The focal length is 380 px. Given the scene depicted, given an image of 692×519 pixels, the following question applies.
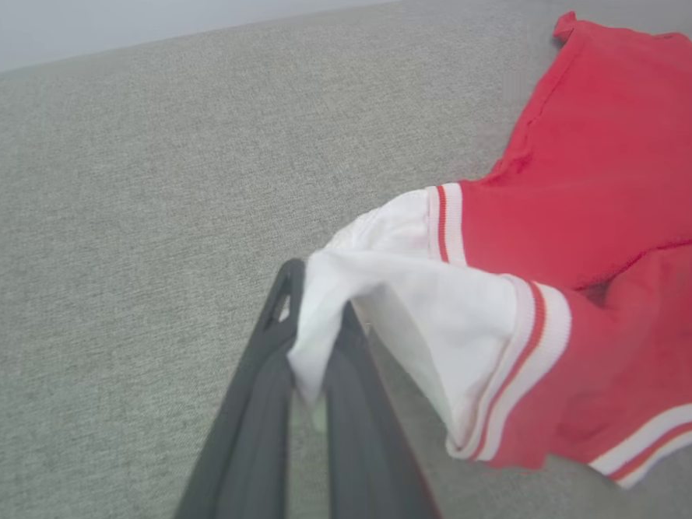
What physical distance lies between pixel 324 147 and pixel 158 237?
111 millimetres

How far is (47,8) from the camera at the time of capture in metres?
0.423

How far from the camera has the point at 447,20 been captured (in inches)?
13.54

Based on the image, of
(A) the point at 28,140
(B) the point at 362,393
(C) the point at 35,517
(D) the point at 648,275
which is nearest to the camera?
(B) the point at 362,393

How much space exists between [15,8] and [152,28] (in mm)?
159

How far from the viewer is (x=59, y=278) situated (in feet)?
0.598

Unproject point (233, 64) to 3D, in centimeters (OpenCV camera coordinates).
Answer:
(-9.2, -16.0, 29.8)

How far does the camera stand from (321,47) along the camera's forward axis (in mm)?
312

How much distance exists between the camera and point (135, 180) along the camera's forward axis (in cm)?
21.9

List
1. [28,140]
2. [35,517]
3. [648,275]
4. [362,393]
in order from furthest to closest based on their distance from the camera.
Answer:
[28,140]
[648,275]
[35,517]
[362,393]

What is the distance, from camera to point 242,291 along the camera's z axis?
181 mm

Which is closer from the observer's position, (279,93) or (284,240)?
(284,240)

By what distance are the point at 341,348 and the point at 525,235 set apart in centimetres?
15.8

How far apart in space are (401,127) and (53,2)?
1.613 ft

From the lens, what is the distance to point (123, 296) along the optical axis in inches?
6.99

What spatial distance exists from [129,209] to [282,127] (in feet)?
0.353

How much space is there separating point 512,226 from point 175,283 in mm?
173

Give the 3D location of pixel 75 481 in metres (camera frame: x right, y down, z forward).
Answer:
(-0.104, 0.086, 0.140)

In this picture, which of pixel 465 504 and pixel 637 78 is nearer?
pixel 465 504

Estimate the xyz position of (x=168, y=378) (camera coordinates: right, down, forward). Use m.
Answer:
(-0.076, 0.051, 0.160)

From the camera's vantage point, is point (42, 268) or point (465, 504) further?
point (42, 268)

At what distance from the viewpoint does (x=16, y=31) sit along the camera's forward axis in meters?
0.430

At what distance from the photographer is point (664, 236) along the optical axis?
202 millimetres
